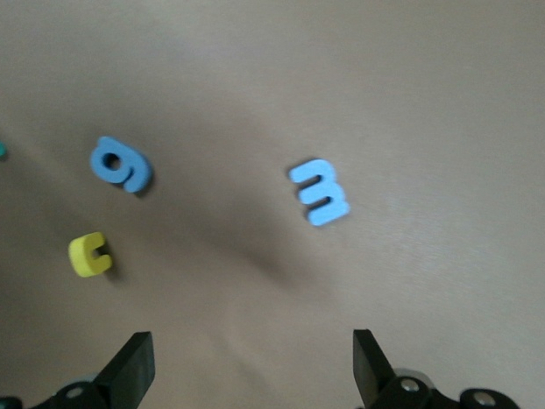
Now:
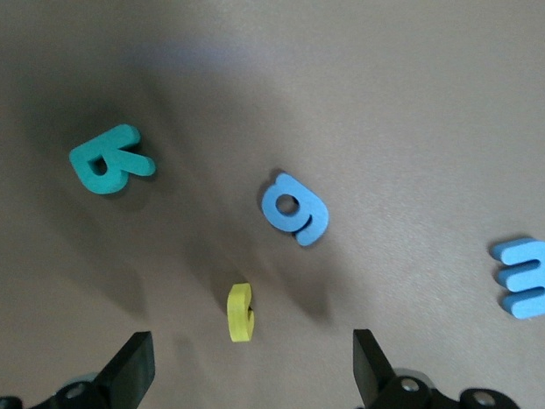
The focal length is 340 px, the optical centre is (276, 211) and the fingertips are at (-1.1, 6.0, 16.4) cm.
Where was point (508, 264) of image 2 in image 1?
[298, 182]
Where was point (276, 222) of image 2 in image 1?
[105, 177]
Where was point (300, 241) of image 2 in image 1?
[127, 189]
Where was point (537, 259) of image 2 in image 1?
[320, 174]
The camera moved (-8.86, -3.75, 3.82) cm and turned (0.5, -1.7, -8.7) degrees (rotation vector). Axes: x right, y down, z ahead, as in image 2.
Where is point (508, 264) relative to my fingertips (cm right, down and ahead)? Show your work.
Match in image 1: (298, 182)
Lens distortion: small
Without the rotation = (298, 182) rotated by (-0.5, 1.7, 8.7) degrees = (312, 189)
Parallax in x = 312 - 508 = -196 px
Pixels from centre = 312 - 276 = 36 px
Depth = (focal length * move right - pixels from centre * move ahead) / parallax = (340 * (-8.86) - 36 * 3.82) / (-196) = (-3012.4 - 137.52) / (-196) = -3149.92 / (-196) = 16.1 cm
Right of the camera = (x - centre x) * depth / focal length = (508 - 276) * 16.1 / 340 = 11.0 cm
Down from the camera = (y - centre y) * depth / focal length = (264 - 211) * 16.1 / 340 = 2.5 cm
Offset = (right, down, depth) - fingertips = (11.0, 2.5, 16.1) - (-1.1, 6.0, 16.4) = (12.1, -3.5, -0.3) cm
Between the fingers? no
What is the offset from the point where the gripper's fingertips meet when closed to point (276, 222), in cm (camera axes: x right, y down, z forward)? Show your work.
Match in image 1: (105, 177)
Lens distortion: small
Without the rotation = (105, 177) rotated by (-0.5, 1.7, 8.7) degrees = (124, 156)
Parallax in x = 124 - 276 = -152 px
Pixels from centre = 124 - 276 = -152 px
Depth = (focal length * move right - pixels from centre * move ahead) / parallax = (340 * (-8.86) - (-152) * 3.82) / (-152) = (-3012.4 - (-580.64)) / (-152) = -2431.76 / (-152) = 16.0 cm
Right of the camera = (x - centre x) * depth / focal length = (276 - 276) * 16.0 / 340 = 0.0 cm
Down from the camera = (y - centre y) * depth / focal length = (222 - 211) * 16.0 / 340 = 0.5 cm
Offset = (right, down, depth) - fingertips = (0.0, 0.5, 16.0) - (-1.1, 6.0, 16.4) = (1.1, -5.5, -0.4) cm
Between the fingers? no
